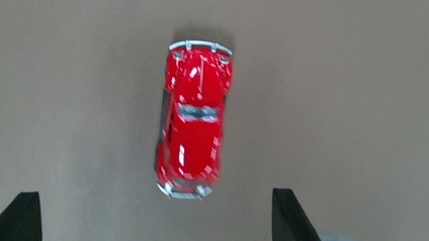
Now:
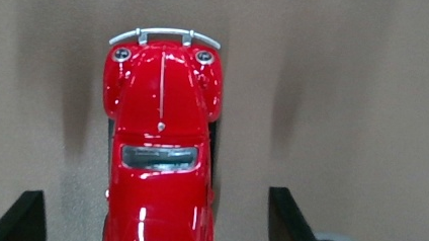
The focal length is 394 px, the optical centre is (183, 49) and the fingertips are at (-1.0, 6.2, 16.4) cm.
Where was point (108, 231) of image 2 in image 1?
[163, 154]
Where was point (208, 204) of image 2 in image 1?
[220, 141]
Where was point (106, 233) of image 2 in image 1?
[160, 156]
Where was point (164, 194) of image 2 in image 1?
[199, 132]
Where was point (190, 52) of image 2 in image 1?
[216, 56]
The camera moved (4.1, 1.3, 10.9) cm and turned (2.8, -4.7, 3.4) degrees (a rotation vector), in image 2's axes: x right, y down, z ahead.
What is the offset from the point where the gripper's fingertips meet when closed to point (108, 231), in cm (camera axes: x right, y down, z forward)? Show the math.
Same point in image 1: (163, 154)
Lens distortion: small
Without the rotation = (163, 154) rotated by (-2.8, 4.7, -3.4) degrees = (202, 175)
Disparity in x = 202 - 108 = 94 px
Pixels from centre = 202 - 183 = 19 px
Depth = (focal length * move right - pixels from centre * move ahead) / disparity = (394 * 4.1 - 19 * 10.9) / 94 = (1615.4 - 207.1) / 94 = 1408.3 / 94 = 15.0 cm
Right of the camera = (x - centre x) * depth / focal length = (108 - 183) * 15.0 / 394 = -2.9 cm
Down from the camera = (y - centre y) * depth / focal length = (231 - 49) * 15.0 / 394 = 6.9 cm
Offset = (right, down, depth) - fingertips = (-2.9, 6.9, 15.0) - (-1.0, 6.2, 16.4) = (-1.9, 0.7, -1.4) cm
Between the fingers? yes
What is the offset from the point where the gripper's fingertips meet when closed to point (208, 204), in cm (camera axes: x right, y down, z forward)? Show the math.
Same point in image 1: (220, 141)
Lens distortion: small
Without the rotation = (220, 141) rotated by (-2.8, 4.7, -3.4) degrees = (260, 159)
Disparity in x = 260 - 208 = 52 px
Pixels from centre = 260 - 183 = 77 px
Depth = (focal length * move right - pixels from centre * move ahead) / disparity = (394 * 4.1 - 77 * 10.9) / 52 = (1615.4 - 839.3) / 52 = 776.1 / 52 = 14.9 cm
Right of the camera = (x - centre x) * depth / focal length = (208 - 183) * 14.9 / 394 = 0.9 cm
Down from the camera = (y - centre y) * depth / focal length = (204 - 49) * 14.9 / 394 = 5.9 cm
Offset = (right, down, depth) - fingertips = (0.9, 5.9, 14.9) - (-1.0, 6.2, 16.4) = (1.9, -0.3, -1.5) cm
Between the fingers? maybe
